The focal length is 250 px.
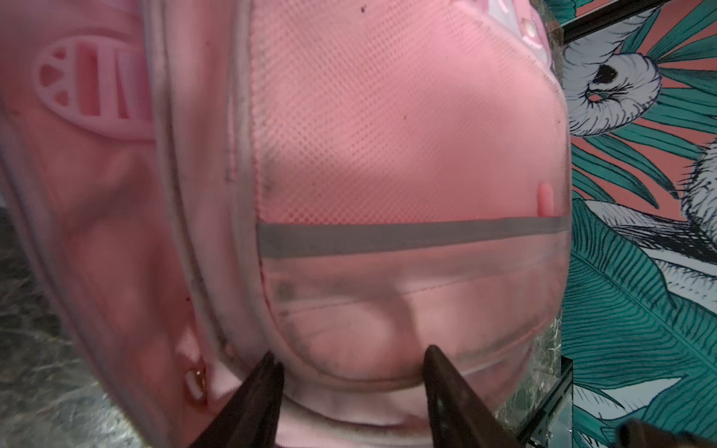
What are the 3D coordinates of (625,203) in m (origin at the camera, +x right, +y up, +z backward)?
(0.580, 0.026, -0.528)

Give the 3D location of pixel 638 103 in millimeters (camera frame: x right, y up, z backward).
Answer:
(592, 217, -515)

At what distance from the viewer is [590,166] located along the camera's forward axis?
1.872 ft

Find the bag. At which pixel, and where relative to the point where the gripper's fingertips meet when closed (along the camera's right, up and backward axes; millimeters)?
[387, 136], offset (14, 78, 4)

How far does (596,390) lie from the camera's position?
0.56 meters

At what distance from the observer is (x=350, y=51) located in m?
0.08

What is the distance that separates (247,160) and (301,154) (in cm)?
1.5

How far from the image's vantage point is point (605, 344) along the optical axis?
1.804 ft

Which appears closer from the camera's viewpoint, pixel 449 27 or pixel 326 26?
pixel 326 26

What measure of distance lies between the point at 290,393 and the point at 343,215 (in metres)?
0.06

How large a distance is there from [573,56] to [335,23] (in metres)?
0.80

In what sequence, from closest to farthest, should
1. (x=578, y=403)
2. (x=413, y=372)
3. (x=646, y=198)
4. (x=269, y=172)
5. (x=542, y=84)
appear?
1. (x=269, y=172)
2. (x=413, y=372)
3. (x=542, y=84)
4. (x=646, y=198)
5. (x=578, y=403)

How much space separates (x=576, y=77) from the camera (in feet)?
1.94

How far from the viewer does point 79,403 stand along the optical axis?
10.8 cm

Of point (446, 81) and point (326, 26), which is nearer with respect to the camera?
point (326, 26)

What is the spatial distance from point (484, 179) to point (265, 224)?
10.5cm

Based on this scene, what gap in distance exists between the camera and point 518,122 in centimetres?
14.6

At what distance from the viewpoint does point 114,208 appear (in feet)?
0.32

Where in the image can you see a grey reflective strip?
(411, 236)
